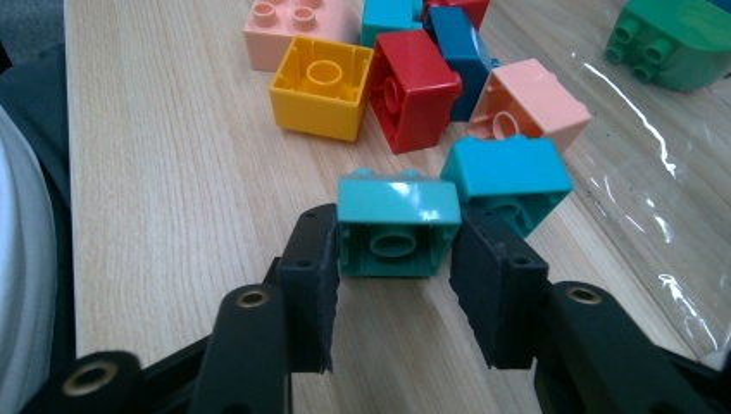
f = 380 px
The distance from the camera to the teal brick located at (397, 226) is 3.5 in.
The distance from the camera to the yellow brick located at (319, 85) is 5.3 in.
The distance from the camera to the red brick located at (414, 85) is 4.8 in.
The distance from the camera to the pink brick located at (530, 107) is 4.8 in.
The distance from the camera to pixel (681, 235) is 5.4 in.
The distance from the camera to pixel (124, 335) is 4.2 in.
